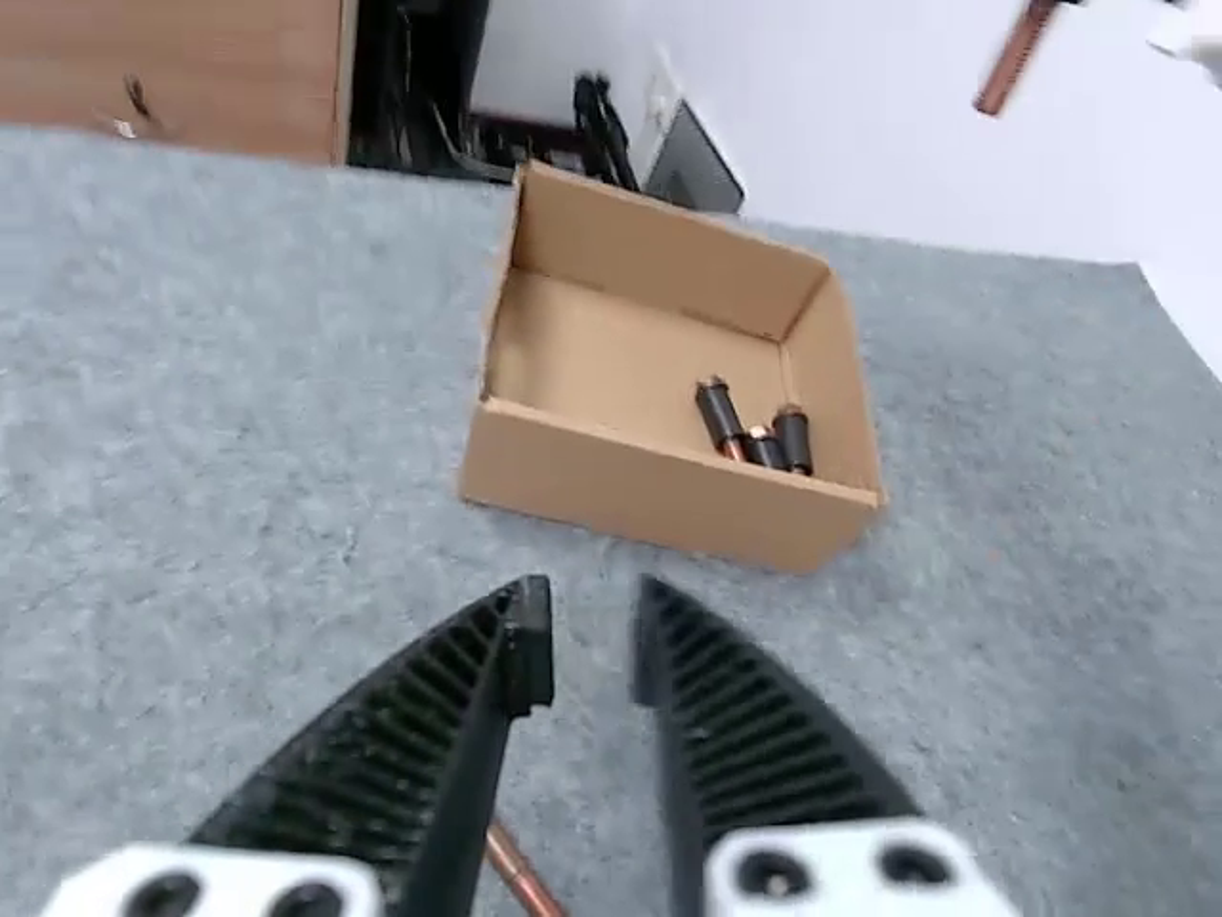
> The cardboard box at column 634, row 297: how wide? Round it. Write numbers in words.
twenty-one centimetres
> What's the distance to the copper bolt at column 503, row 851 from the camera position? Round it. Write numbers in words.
thirty-one centimetres
